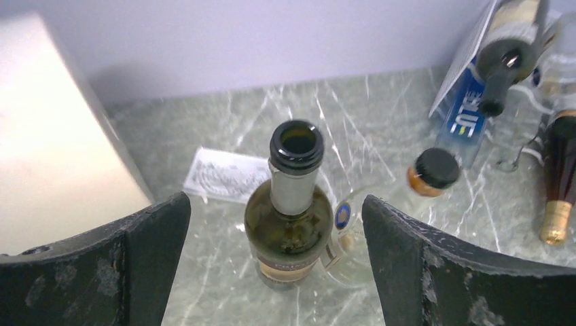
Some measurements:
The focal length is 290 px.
1. where is the blue round seal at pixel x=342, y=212 relative to the camera? answer as x, y, z in centimetres, using x forward, y left, z up.
(28.9, -5.5, -4.7)
2. In centimetres, what are the coordinates of the wine bottle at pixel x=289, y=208 in a camera-aligned frame (x forward, y left, z up) whose origin is the gripper's fingertip point?
(5.7, -0.7, -1.3)
